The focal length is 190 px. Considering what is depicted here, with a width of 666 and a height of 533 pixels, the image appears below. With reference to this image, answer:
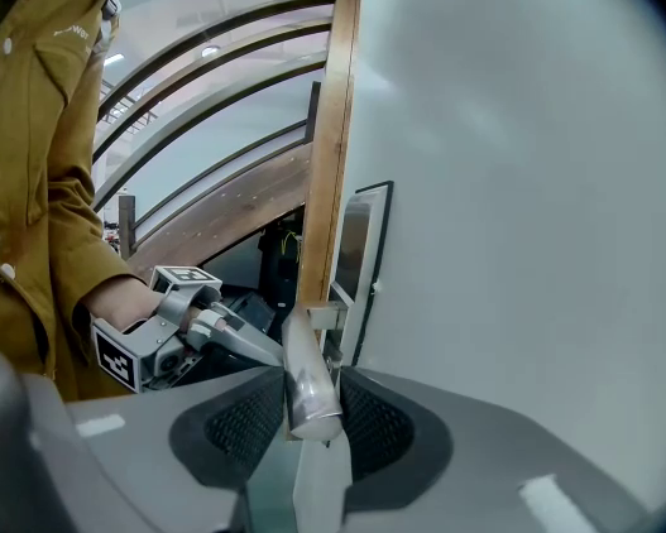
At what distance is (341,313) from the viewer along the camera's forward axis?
17.3 centimetres

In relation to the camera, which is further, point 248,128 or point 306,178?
point 248,128

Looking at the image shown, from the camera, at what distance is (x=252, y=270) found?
1358mm

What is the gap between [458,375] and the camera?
0.231 ft

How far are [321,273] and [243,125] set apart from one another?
2.060 meters

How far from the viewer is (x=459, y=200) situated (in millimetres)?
85

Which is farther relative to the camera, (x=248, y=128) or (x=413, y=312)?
(x=248, y=128)

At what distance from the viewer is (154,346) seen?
86mm

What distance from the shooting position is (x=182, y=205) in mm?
1633

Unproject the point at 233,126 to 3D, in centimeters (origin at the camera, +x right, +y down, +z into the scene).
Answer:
(-102.0, -151.5, 163.3)

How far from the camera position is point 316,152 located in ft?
1.681

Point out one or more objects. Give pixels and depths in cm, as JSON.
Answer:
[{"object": "handle", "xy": [303, 364], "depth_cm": 10.9}]

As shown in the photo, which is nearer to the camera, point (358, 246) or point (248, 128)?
point (358, 246)

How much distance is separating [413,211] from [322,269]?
0.486 meters

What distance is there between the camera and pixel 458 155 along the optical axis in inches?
3.29

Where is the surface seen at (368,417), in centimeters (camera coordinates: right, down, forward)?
(1.9, 7.3, 7.7)

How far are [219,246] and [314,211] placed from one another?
0.395m

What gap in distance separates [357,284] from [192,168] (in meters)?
2.359
